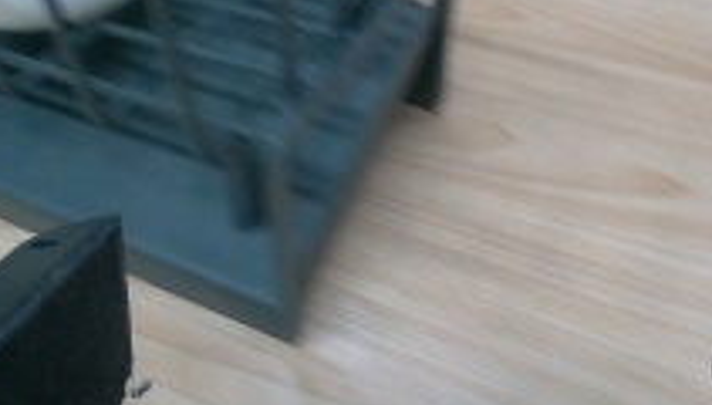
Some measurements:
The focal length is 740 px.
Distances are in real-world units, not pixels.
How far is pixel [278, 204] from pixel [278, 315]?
0.036 m

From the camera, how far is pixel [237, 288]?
0.168 m

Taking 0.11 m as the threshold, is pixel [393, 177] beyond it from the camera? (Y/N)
Y

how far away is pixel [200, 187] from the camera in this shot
0.181 m

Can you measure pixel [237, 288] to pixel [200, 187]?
0.029 m

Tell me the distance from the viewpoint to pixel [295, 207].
0.172 m

